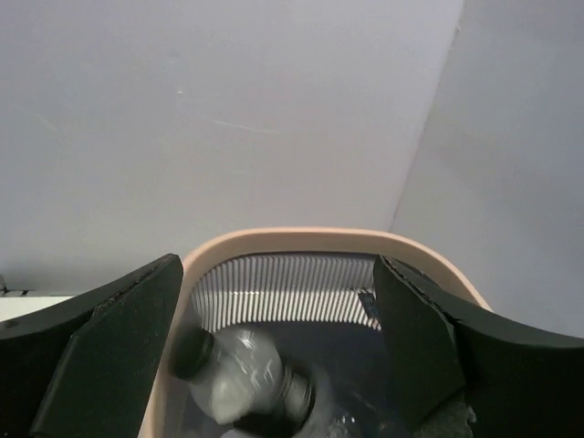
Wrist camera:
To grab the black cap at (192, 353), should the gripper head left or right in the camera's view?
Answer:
left
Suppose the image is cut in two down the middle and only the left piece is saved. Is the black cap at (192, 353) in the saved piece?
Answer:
yes
